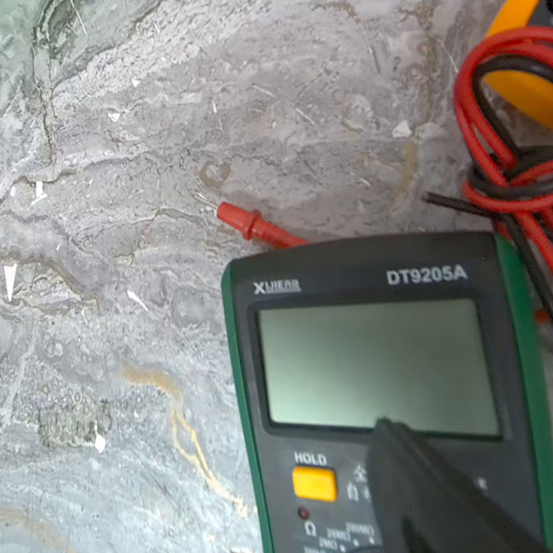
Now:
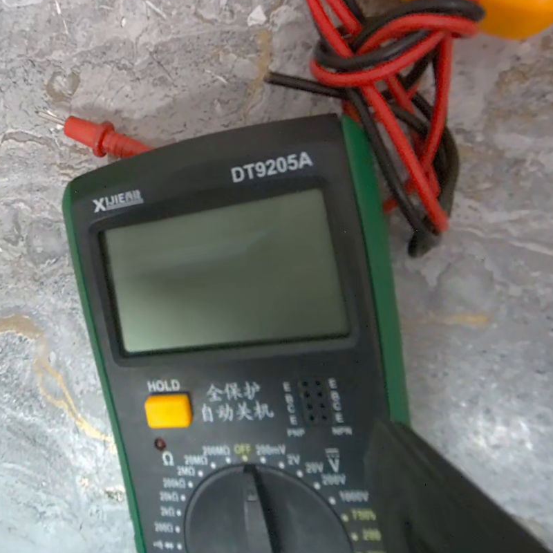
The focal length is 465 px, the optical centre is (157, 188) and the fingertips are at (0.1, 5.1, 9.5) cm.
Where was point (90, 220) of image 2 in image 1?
[249, 300]
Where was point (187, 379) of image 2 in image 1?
[334, 456]
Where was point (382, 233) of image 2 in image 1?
[535, 347]
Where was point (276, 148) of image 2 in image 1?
[431, 259]
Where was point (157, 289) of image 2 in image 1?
[308, 369]
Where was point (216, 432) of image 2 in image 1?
[360, 511]
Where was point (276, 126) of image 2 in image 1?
[430, 237]
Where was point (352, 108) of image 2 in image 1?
[505, 229]
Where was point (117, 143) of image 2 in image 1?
[265, 230]
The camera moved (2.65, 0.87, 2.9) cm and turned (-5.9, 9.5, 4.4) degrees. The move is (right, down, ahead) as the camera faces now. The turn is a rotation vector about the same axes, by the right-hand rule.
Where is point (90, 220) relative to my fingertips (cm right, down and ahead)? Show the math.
Match in image 1: (249, 300)
Lens distortion: small
Without the rotation = (249, 300) rotated by (5.9, -9.5, -4.4) degrees = (176, 244)
Parallax in x = 176 - 90 = 86 px
Pixels from centre = 176 - 157 = 19 px
Depth = (focal length * move right - pixels from centre * move ahead) / parallax = (465 * 2.65 - 19 * 2.9) / 86 = (1232.25 - 55.1) / 86 = 1177.15 / 86 = 13.7 cm
Right of the camera = (x - centre x) * depth / focal length = (90 - 157) * 13.7 / 465 = -2.0 cm
Down from the camera = (y - centre y) * depth / focal length = (220 - 188) * 13.7 / 465 = 0.9 cm
Offset = (right, down, depth) - fingertips = (-2.0, 0.9, 13.7) - (0.1, 5.1, 9.5) = (-2.1, -4.2, 4.2) cm
Between the fingers? no
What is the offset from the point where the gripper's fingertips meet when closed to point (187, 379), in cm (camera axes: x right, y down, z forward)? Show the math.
Match in image 1: (334, 456)
Lens distortion: small
Without the rotation = (334, 456) rotated by (5.9, -9.5, -4.4) degrees = (260, 375)
Parallax in x = 260 - 187 = 73 px
Pixels from centre = 260 - 157 = 103 px
Depth = (focal length * move right - pixels from centre * move ahead) / parallax = (465 * 2.65 - 103 * 2.9) / 73 = (1232.25 - 298.7) / 73 = 933.55 / 73 = 12.8 cm
Right of the camera: about 0.8 cm
Down from the camera: about 4.9 cm
Offset = (right, down, depth) - fingertips = (0.8, 4.9, 12.8) - (0.1, 5.1, 9.5) = (0.7, -0.2, 3.3) cm
Between the fingers? no
